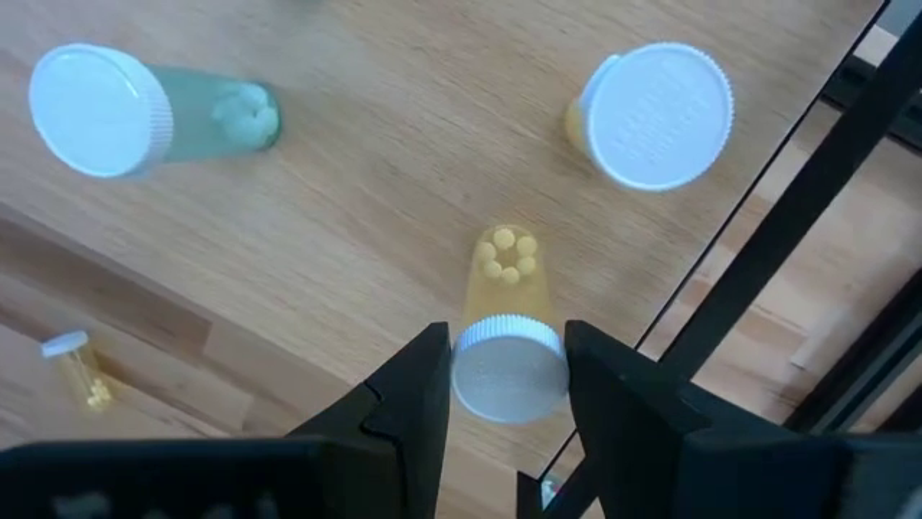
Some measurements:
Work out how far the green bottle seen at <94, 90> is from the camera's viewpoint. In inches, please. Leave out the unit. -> 3.6
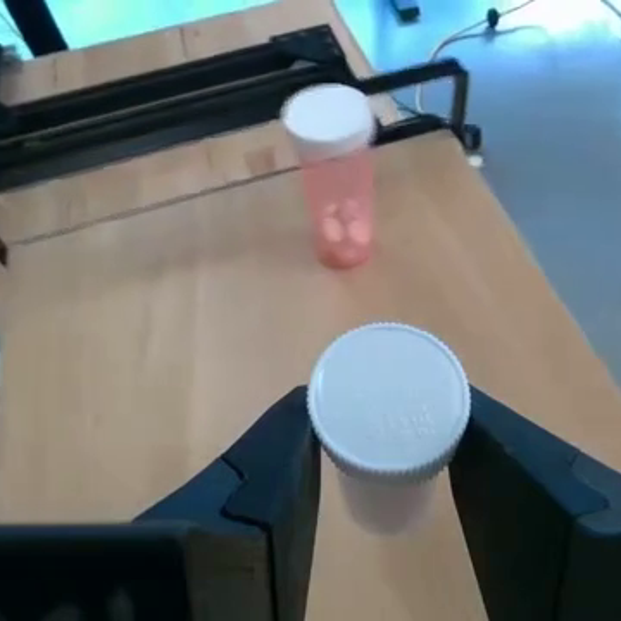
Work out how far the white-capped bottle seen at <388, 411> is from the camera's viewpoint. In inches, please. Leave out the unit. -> 3.4
